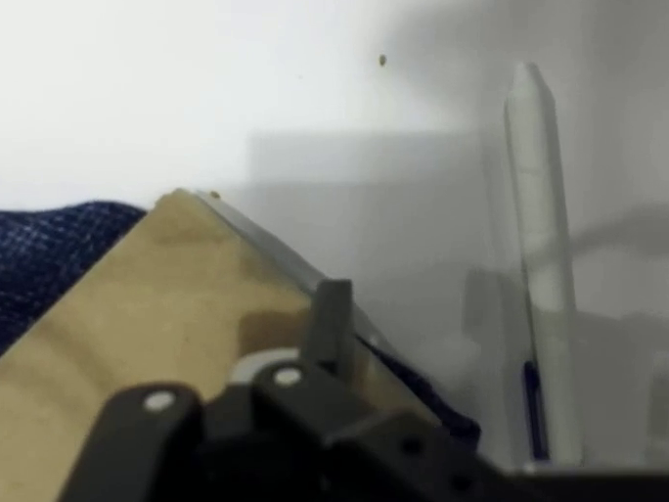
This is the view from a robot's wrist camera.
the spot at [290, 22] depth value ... 197 millimeters
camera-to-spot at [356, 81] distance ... 199 millimeters
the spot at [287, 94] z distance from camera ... 202 millimeters
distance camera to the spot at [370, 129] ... 202 millimeters
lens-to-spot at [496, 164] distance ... 202 millimeters
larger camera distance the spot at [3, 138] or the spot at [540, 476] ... The spot at [3, 138]
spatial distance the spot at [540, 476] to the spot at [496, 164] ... 122 millimeters
